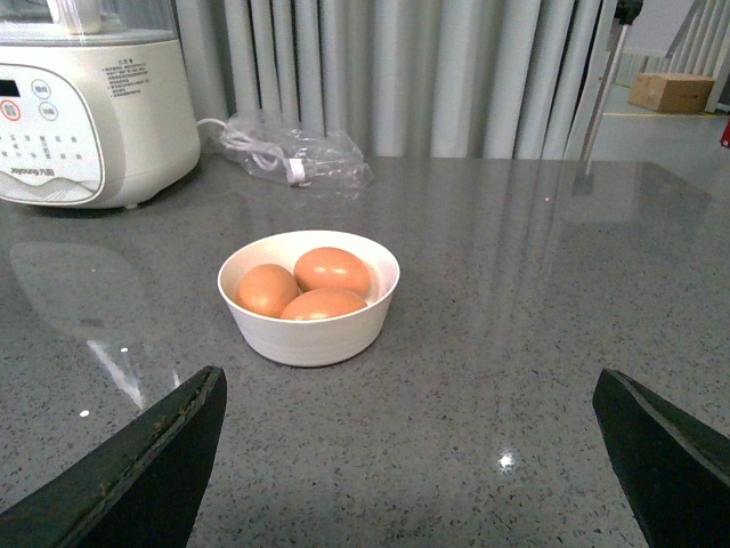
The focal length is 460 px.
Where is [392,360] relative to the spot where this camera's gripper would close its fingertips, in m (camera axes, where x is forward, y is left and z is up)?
(0.194, -0.010, -0.030)

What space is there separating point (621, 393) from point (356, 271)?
0.240 m

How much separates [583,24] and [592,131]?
0.526 ft

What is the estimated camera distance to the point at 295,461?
0.228 meters

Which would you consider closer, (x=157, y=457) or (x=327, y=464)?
(x=157, y=457)

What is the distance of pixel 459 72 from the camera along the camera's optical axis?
0.641m

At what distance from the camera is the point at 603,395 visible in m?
0.098

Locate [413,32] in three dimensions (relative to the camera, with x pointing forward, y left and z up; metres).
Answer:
(0.634, -0.067, 0.347)

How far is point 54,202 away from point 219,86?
0.313 m

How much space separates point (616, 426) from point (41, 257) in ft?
1.566

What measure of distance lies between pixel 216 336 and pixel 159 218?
0.236 meters

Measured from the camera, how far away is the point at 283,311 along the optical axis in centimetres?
28.9

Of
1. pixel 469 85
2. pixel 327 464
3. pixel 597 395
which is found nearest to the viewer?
pixel 597 395

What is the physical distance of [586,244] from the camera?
1.462ft

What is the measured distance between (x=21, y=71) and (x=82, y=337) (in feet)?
0.862

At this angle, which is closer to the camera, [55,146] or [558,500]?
[558,500]

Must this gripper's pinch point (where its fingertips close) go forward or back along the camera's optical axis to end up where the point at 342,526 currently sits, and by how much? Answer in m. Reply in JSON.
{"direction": "forward", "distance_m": 0.099}

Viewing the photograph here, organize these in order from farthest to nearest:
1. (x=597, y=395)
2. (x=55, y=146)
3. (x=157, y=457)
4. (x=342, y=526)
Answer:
(x=55, y=146) > (x=342, y=526) > (x=597, y=395) > (x=157, y=457)

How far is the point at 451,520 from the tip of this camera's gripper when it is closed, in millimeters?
137

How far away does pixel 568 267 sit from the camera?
406mm

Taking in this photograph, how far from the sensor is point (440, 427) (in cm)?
24.8

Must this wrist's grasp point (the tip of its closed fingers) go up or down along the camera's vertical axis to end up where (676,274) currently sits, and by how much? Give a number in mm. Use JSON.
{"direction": "up", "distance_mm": 27}

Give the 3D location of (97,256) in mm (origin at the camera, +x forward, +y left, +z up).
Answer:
(414, 247, 21)

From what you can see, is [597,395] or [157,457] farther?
[597,395]

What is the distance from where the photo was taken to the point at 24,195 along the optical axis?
45.9 cm

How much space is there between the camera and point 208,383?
9.1 cm

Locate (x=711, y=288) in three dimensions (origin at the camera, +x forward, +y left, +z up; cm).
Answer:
(37.7, -28.9, -0.7)
